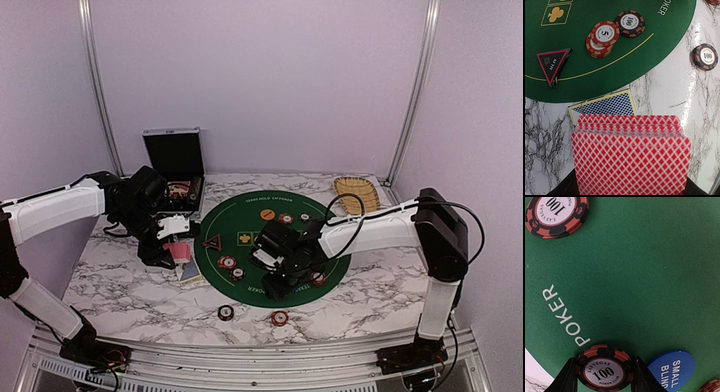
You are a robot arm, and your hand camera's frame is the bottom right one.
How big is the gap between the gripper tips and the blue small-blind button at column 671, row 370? 54 mm.
